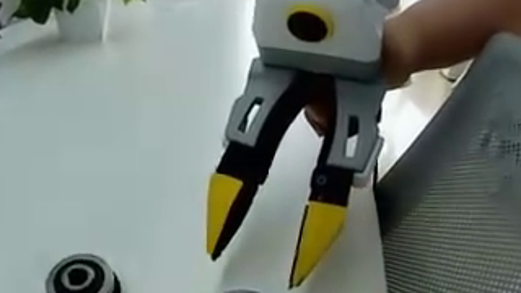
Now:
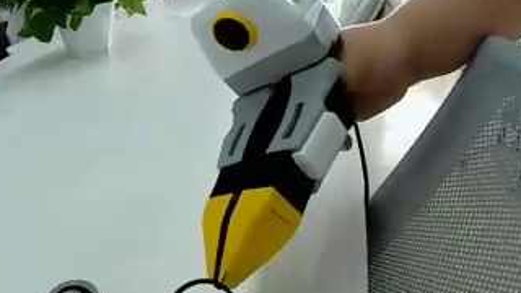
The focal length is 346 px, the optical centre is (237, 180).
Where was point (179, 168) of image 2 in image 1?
[185, 148]
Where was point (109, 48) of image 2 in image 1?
[104, 33]
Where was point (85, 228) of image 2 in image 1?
[88, 204]
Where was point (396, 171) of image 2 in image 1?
[405, 159]
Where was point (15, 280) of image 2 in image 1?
[11, 257]
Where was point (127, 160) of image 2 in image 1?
[130, 139]
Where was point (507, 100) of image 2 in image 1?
[516, 92]
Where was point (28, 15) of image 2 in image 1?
out of view
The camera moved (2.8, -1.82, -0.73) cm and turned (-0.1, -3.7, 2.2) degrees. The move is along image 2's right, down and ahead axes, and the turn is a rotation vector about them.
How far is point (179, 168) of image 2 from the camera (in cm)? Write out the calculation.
Match in image 1: (185, 148)
Lens distortion: small
With the camera's turn undone = (185, 148) rotated by (0.1, 3.7, -2.2) degrees = (206, 149)
Shift in x = 206 - 179 = 27 px
Pixels from centre = 206 - 237 = -31 px
Depth = (focal length * move right - pixels from centre * move ahead) / shift = (346 * 2.8 - (-31) * (-0.73)) / 27 = (968.8 - 22.63) / 27 = 946.17 / 27 = 35.0 cm
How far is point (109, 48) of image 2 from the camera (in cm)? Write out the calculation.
Match in image 1: (104, 33)
Lens distortion: too large to triangulate
Depth: about 78.3 cm
